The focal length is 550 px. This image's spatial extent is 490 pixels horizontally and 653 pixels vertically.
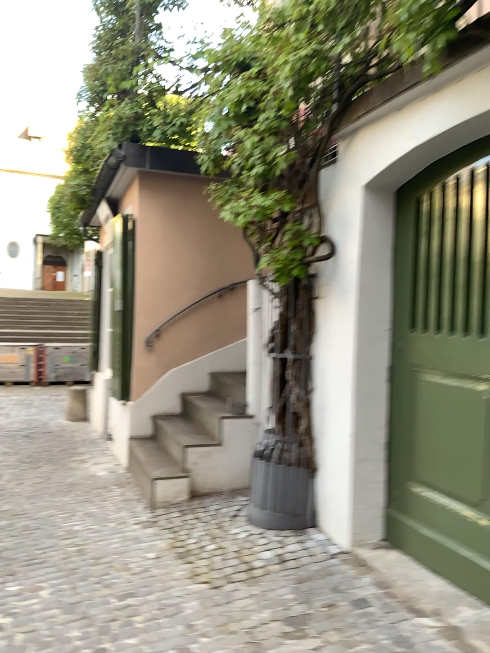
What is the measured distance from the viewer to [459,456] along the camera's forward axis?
2375mm

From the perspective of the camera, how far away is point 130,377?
4863 millimetres

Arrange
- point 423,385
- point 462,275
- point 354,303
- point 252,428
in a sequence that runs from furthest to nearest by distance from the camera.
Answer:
point 252,428 → point 354,303 → point 423,385 → point 462,275

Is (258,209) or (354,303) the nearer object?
(354,303)

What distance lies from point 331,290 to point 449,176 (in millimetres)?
880

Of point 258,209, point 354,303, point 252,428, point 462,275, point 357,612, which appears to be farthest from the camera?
point 252,428

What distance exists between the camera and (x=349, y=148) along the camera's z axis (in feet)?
9.71

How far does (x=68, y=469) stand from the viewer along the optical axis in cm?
463

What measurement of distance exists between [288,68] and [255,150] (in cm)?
56

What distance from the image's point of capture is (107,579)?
102 inches

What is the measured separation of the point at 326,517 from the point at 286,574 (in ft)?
1.71

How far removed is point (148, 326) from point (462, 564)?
3.28 m

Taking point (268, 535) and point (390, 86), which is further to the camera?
point (268, 535)

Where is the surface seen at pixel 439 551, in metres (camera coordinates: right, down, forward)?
(0.87, 1.03, 2.43)

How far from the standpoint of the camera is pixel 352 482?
111 inches

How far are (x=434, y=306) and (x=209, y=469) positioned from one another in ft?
6.58

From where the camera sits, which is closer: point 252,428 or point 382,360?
point 382,360

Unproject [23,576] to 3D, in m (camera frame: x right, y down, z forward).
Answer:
(-1.09, 1.27, 2.69)

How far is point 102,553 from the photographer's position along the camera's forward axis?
2.89 m

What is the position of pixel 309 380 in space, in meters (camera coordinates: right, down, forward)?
(0.38, 0.36, 3.23)

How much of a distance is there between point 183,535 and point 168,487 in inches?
22.7

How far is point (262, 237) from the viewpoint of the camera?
3822mm

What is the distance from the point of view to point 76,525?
333 cm
